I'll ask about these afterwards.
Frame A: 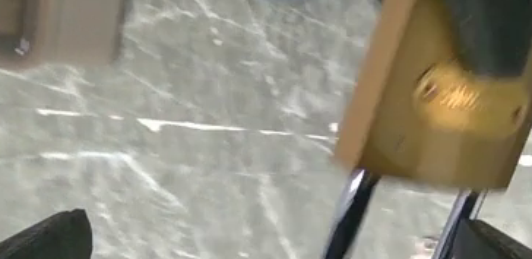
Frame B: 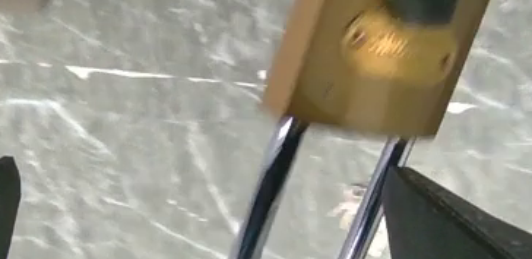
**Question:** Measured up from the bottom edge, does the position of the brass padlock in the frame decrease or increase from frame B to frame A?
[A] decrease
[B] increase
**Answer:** [A]

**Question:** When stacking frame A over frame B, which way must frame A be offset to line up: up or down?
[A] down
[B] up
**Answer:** [B]

